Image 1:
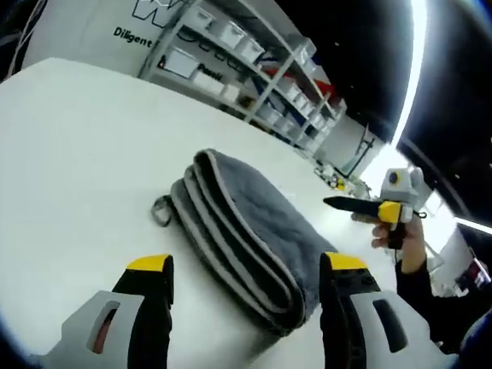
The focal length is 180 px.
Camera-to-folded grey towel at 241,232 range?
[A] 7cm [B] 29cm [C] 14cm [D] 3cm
C
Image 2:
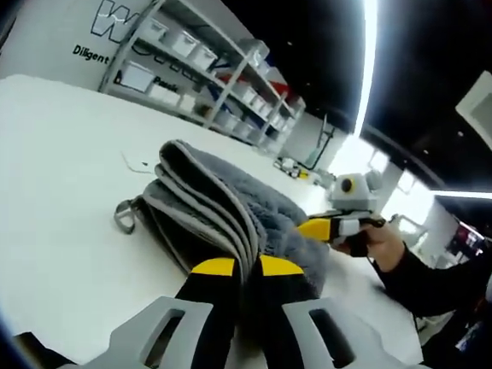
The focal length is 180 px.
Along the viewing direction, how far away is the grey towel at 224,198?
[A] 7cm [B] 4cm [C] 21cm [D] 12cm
D
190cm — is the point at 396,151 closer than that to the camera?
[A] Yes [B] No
B
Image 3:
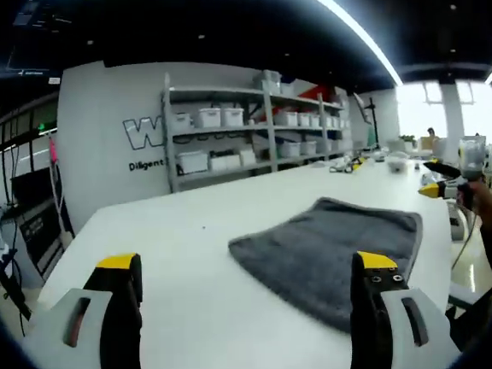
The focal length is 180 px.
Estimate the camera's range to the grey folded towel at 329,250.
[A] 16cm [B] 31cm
B
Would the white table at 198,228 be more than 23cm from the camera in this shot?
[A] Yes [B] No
A
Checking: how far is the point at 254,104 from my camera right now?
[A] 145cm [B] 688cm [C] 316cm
C
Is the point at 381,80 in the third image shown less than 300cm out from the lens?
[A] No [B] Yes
A
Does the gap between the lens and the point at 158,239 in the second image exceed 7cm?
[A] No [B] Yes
B
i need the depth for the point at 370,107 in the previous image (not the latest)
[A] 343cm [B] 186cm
A
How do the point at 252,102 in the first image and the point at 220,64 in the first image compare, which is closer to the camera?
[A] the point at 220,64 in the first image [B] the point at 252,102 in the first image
A
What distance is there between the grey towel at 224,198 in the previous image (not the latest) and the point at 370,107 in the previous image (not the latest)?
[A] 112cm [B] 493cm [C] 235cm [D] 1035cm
B
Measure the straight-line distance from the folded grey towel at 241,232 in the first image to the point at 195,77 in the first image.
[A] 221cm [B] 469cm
A
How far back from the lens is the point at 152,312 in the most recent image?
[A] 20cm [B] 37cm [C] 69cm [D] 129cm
A
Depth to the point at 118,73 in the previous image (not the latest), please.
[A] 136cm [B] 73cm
A
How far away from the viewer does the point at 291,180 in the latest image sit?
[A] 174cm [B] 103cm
B
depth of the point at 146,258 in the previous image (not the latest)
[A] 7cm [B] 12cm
B
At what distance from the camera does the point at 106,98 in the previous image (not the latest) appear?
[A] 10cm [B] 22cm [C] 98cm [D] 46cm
D
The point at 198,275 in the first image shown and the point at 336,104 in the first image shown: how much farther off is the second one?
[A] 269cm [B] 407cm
B
